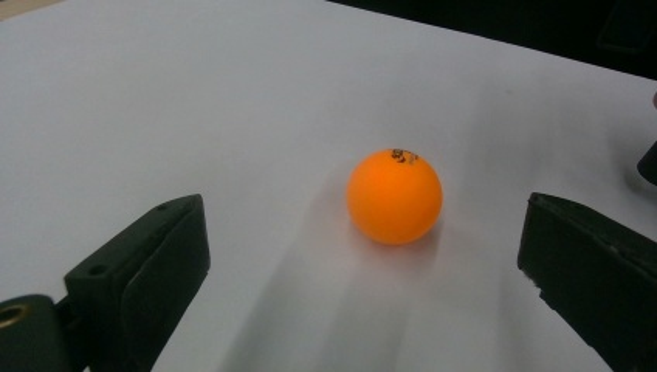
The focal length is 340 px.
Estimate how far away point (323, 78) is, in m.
0.24
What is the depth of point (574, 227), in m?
0.07
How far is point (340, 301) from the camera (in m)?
0.13
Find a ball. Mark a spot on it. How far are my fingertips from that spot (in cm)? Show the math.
Where the fingertips would meet: pixel (357, 208), depth ≈ 11.4 cm
Ball: pixel (395, 197), depth ≈ 12.6 cm
Forward = object depth - fingertip depth = 12.6 - 11.4 = 1.2 cm
Right of the fingertips ≈ 1.5 cm
Down from the fingertips ≈ -0.3 cm
Total distance = sqrt(forward^2 + right^2 + down^2) = sqrt(1.2^2 + 1.5^2 + (-0.3)^2) = 1.9 cm
